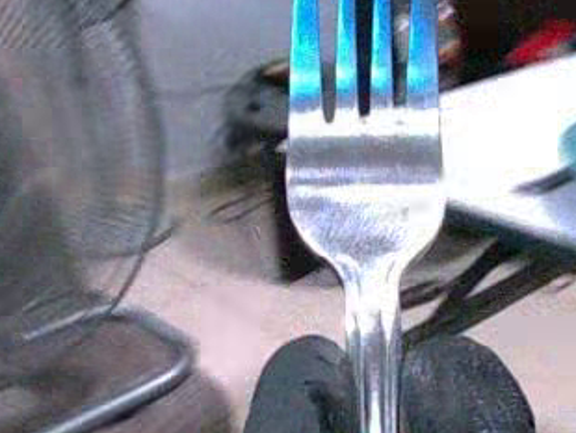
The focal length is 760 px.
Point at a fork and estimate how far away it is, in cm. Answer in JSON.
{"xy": [366, 199], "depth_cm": 11.5}
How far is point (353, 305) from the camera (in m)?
0.104
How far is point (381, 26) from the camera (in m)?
0.126
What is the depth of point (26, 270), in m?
0.699
